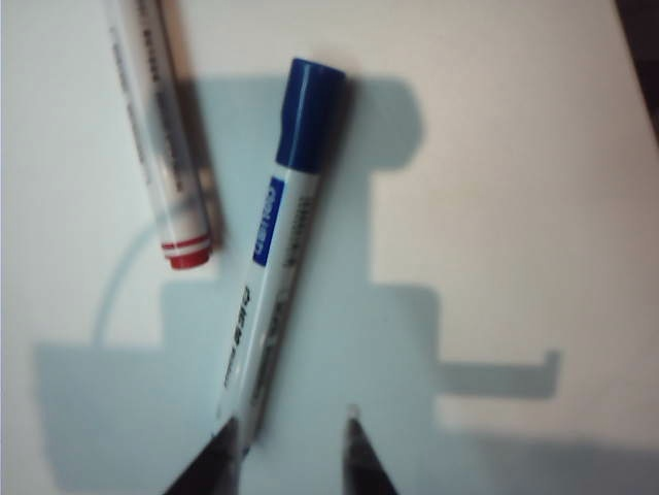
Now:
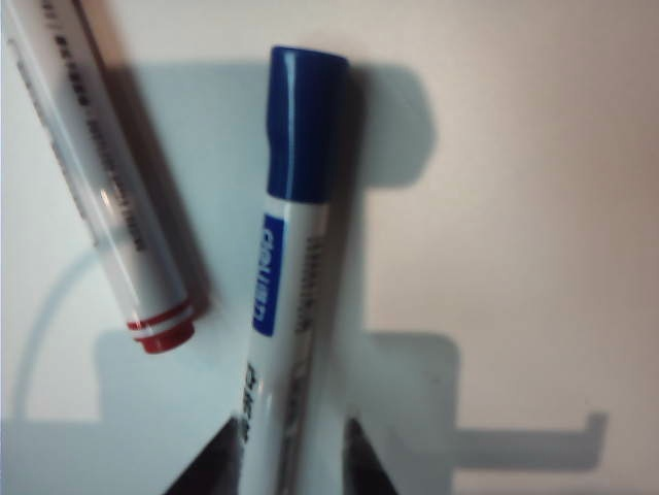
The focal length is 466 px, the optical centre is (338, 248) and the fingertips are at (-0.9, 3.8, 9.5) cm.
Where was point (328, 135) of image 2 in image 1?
[325, 125]
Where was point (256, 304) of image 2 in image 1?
[257, 242]
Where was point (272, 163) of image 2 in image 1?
[281, 140]
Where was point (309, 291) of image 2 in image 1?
[296, 237]
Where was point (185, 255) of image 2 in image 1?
[209, 201]
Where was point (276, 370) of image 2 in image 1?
[265, 293]
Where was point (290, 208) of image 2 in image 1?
[290, 174]
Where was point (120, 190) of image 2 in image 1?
[171, 145]
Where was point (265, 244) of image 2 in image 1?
[268, 198]
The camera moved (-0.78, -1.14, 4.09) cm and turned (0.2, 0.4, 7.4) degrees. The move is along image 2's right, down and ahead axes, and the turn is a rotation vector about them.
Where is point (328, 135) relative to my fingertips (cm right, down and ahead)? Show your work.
Same point in image 1: (325, 125)
Lens distortion: small
Corrected for the turn = (325, 125) rotated by (-0.2, -0.4, -7.4) degrees = (306, 130)
Disparity in x = 306 - 328 = -22 px
Pixels from centre = 306 - 338 = -32 px
Depth = (focal length · move right - pixels from centre · move ahead) / disparity = (466 · (-0.78) - (-32) · 4.09) / (-22) = (-363.48 - (-130.88)) / (-22) = -232.6 / (-22) = 10.6 cm
Right of the camera = (x - centre x) · depth / focal length = (328 - 338) · 10.6 / 466 = -0.2 cm
Down from the camera = (y - centre y) · depth / focal length = (135 - 248) · 10.6 / 466 = -2.6 cm
Offset = (right, down, depth) - fingertips = (-0.2, -2.6, 10.6) - (-0.9, 3.8, 9.5) = (0.7, -6.4, 1.1) cm
Between the fingers? no
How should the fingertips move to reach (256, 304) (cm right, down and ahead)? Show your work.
Same point in image 1: (257, 242)
Lens distortion: small
Corrected for the turn = (257, 242) rotated by (-0.2, -0.4, -7.4) degrees = (254, 254)
Disparity in y = 254 - 304 = -50 px
Pixels from centre = 254 - 248 = 6 px
Depth = (focal length · move down - pixels from centre · move ahead) / disparity = (466 · (-1.14) - 6 · 4.09) / (-50) = (-531.24 - 24.54) / (-50) = -555.78 / (-50) = 11.1 cm
Right of the camera = (x - centre x) · depth / focal length = (256 - 338) · 11.1 / 466 = -2.0 cm
Down from the camera = (y - centre y) · depth / focal length = (304 - 248) · 11.1 / 466 = 1.3 cm
Offset = (right, down, depth) - fingertips = (-2.0, 1.3, 11.1) - (-0.9, 3.8, 9.5) = (-1.1, -2.5, 1.6) cm
Between the fingers? no
